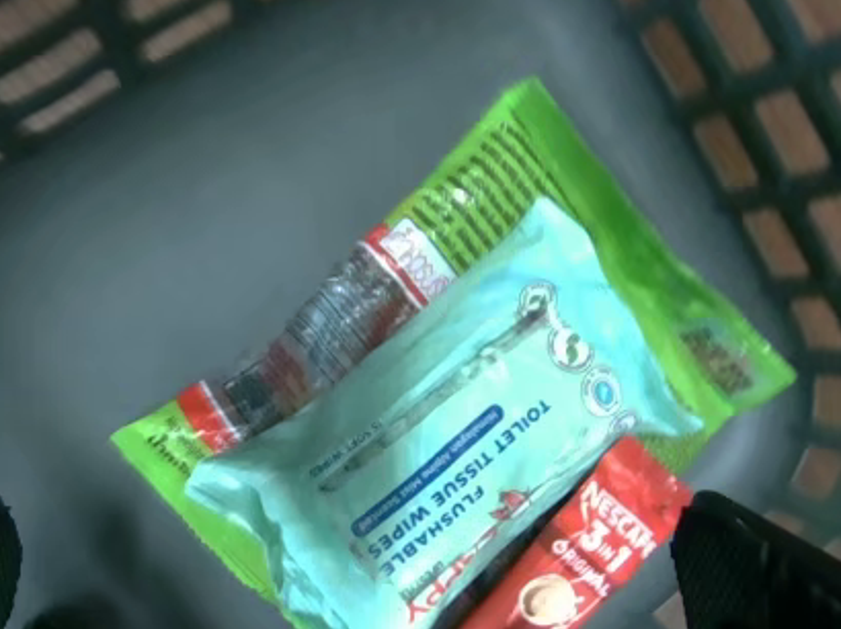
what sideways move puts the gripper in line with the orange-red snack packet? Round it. right: 8 cm
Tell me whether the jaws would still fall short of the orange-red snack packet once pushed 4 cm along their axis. yes
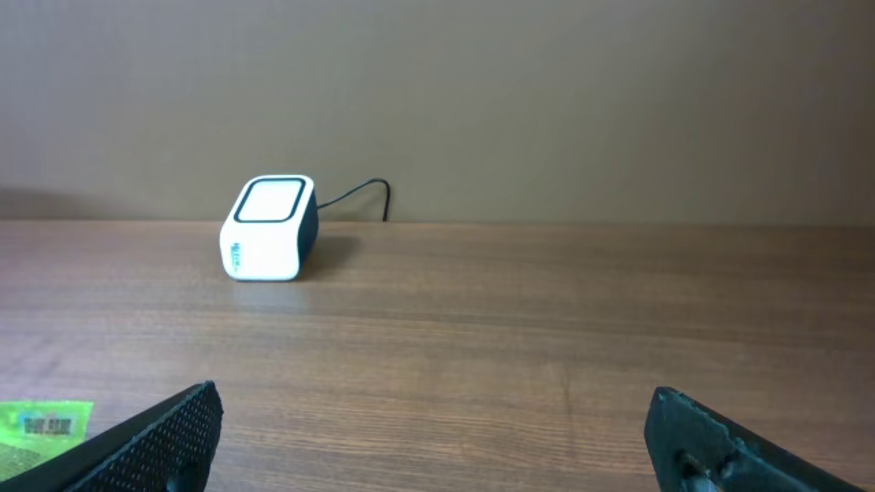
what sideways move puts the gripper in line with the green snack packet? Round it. left: 26 cm
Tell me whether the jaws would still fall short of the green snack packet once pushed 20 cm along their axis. no
